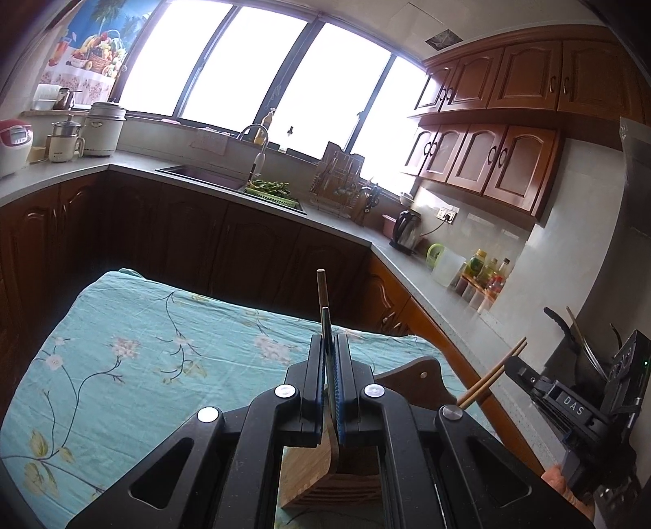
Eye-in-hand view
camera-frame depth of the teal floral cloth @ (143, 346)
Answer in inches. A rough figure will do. 10in
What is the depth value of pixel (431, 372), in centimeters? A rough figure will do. 14cm
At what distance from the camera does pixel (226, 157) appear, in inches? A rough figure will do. 53in
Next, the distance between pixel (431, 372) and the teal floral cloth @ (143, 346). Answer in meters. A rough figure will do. 0.31m
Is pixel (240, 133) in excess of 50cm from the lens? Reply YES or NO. YES
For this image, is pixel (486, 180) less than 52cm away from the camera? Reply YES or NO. NO
